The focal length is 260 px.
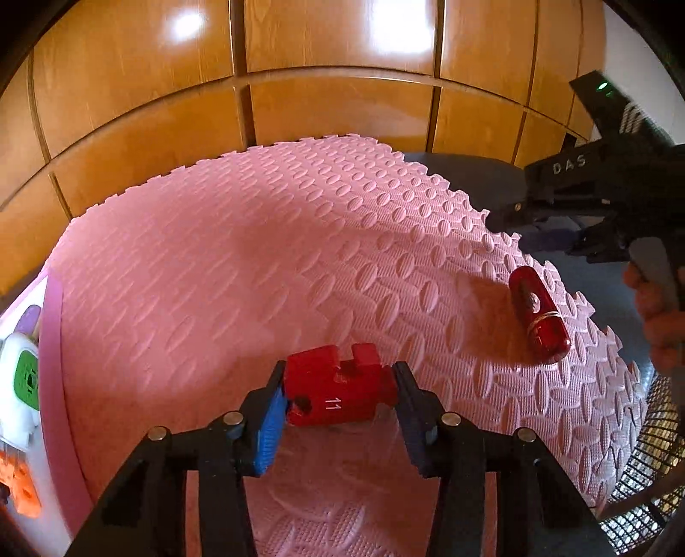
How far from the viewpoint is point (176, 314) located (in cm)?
15.2

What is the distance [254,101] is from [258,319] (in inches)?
15.27

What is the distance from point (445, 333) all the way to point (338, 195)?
180mm

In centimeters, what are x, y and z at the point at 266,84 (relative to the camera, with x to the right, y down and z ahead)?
(-12.1, -34.7, 31.0)

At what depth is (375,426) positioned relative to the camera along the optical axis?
0.369ft

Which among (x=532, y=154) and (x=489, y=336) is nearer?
(x=489, y=336)

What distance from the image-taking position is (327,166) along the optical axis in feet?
1.018

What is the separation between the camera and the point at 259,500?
0.281 feet

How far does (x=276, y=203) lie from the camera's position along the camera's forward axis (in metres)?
0.244

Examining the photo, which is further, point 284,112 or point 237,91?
point 284,112

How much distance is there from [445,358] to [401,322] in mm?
34

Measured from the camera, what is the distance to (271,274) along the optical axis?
17.8 cm

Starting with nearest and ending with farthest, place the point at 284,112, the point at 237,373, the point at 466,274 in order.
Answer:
the point at 237,373, the point at 466,274, the point at 284,112

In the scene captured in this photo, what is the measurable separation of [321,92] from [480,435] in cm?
50.0

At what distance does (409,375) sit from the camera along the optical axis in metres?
0.102

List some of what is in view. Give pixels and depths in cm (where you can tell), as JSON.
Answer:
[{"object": "pink foam mat", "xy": [257, 266], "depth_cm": 18.4}, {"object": "pink-rimmed tray", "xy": [55, 385]}, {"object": "glossy red cylinder", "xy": [539, 314], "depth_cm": 13.0}, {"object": "red puzzle-shaped block", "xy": [338, 392], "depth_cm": 9.9}, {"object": "black mesh basket", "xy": [641, 471]}, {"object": "wooden panelled wall", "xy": [300, 85], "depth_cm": 33.2}]

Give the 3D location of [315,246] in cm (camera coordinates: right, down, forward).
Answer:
(-2.0, -4.0, 20.0)

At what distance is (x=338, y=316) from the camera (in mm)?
156
